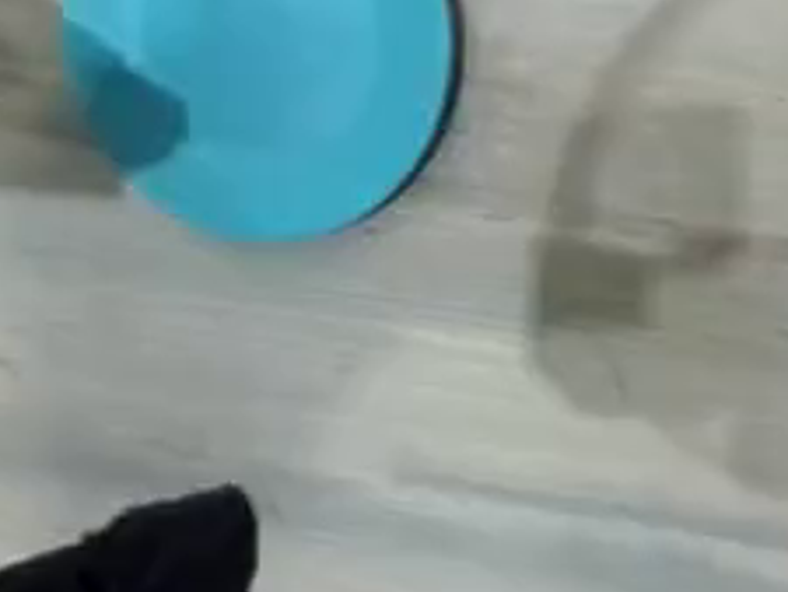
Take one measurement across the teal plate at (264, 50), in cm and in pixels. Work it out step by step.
Actual size ≈ 11.6 cm
Opposite edges: (64, 31), (457, 31)
Size in pixels = 457 − 64 = 393 px
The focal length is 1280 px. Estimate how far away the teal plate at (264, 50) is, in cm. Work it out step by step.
Depth = focal length × actual size / size in pixels = 1280 × 11.6 / 393 = 37.8 cm
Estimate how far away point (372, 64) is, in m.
0.358
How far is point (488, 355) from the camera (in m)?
0.386
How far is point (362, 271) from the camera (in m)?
0.384
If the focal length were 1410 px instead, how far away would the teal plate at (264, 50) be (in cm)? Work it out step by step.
Depth = focal length × actual size / size in pixels = 1410 × 11.6 / 393 = 41.6 cm
